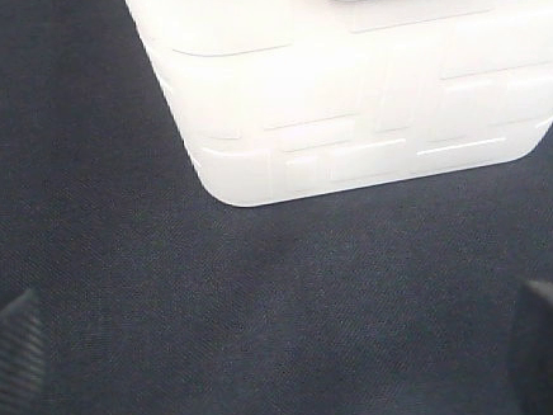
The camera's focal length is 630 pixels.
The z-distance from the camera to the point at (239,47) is 252 millimetres.
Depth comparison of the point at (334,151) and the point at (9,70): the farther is the point at (9,70).
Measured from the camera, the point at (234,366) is 343 millimetres away.
